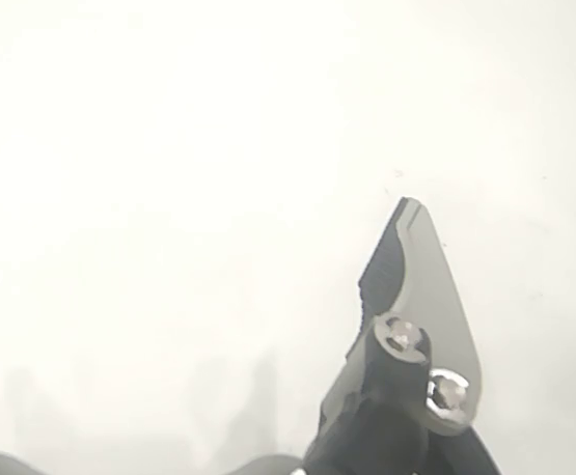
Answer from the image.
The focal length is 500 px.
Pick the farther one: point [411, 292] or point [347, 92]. Point [347, 92]
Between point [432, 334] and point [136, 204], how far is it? 235 millimetres
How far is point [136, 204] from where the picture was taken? 303 millimetres
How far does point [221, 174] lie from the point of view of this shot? 318 millimetres
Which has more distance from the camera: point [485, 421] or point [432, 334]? Point [485, 421]
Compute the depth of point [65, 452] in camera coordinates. 238 millimetres
